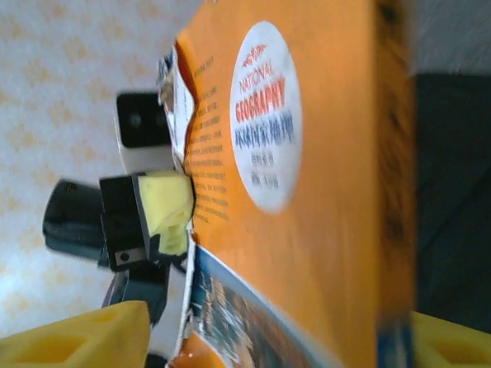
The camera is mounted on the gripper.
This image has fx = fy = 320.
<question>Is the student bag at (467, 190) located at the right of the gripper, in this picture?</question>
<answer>Yes</answer>
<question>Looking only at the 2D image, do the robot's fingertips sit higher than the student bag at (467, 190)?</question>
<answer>No</answer>
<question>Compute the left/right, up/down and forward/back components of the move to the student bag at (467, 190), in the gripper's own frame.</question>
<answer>22.5 cm to the right, 7.1 cm down, 24.0 cm forward</answer>
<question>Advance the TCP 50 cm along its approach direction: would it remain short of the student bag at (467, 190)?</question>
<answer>No</answer>
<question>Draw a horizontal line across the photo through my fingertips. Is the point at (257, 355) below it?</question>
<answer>Yes</answer>
